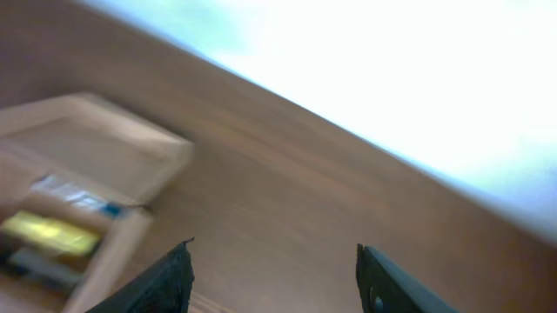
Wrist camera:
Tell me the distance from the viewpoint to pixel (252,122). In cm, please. About 53.8cm.
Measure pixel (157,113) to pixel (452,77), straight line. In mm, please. About 465mm.
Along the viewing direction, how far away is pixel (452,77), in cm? About 38.2cm.
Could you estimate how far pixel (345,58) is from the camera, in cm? About 43.7cm.
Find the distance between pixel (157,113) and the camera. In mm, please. About 497mm.
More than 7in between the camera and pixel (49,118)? Yes.
